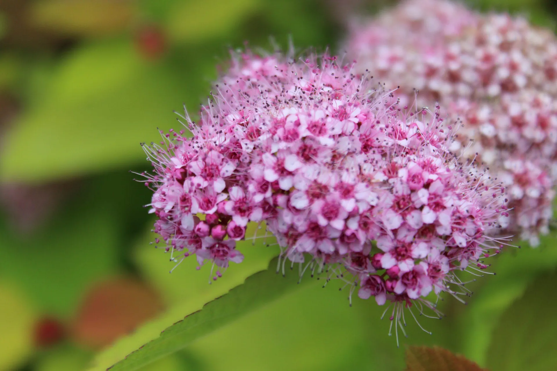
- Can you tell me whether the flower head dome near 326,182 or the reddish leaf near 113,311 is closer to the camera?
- The flower head dome
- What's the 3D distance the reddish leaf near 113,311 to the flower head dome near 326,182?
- Approximately 7.8 cm
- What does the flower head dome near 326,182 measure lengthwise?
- Approximately 5.4 cm
